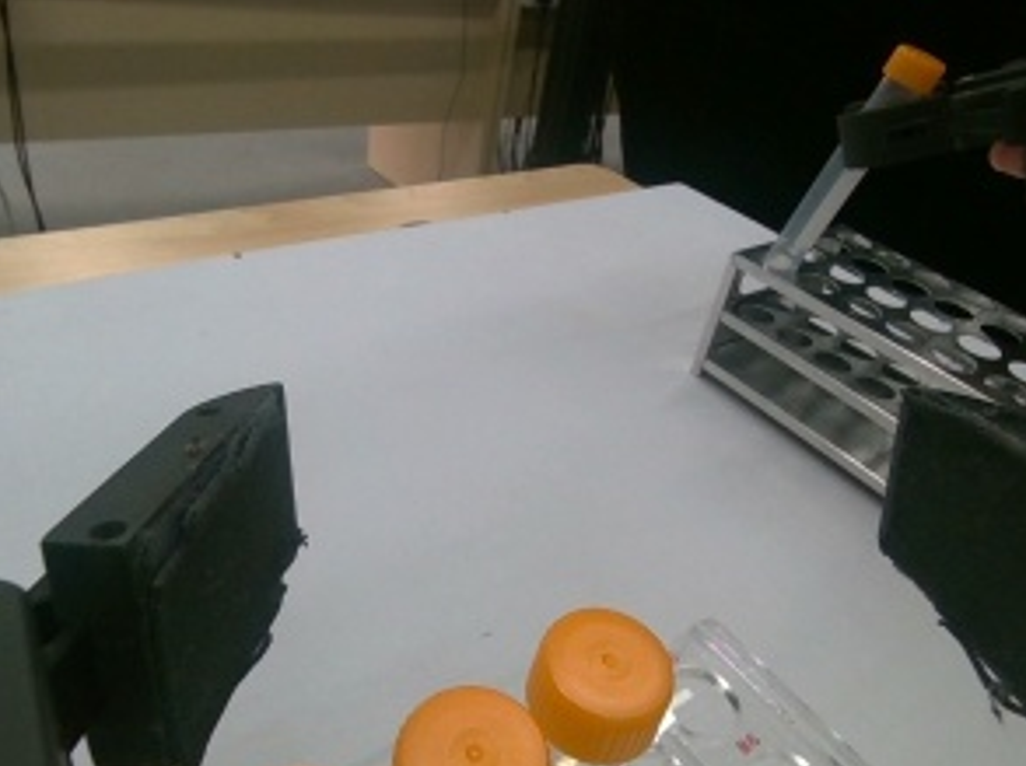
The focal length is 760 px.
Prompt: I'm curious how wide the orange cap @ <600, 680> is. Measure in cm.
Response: 1.9 centimeters

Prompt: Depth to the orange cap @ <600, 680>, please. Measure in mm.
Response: About 110 millimeters.

